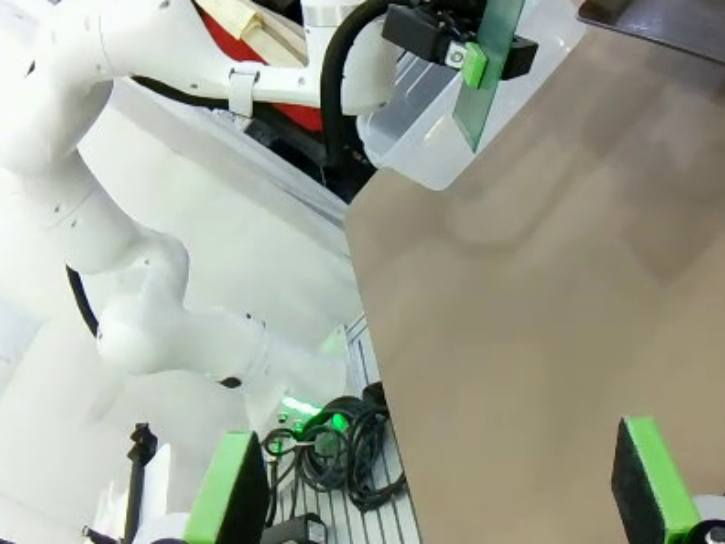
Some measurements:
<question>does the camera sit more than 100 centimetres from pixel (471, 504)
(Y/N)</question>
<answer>N.</answer>
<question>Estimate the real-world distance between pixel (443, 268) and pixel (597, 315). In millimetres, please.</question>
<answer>Roughly 259 millimetres.</answer>
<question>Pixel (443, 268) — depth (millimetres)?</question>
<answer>Roughly 757 millimetres.</answer>
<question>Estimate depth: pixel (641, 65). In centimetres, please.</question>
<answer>Roughly 63.8 centimetres.</answer>
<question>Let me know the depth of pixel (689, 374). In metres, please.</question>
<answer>Roughly 0.417 metres.</answer>
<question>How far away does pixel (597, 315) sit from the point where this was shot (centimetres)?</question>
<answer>Roughly 52.1 centimetres.</answer>
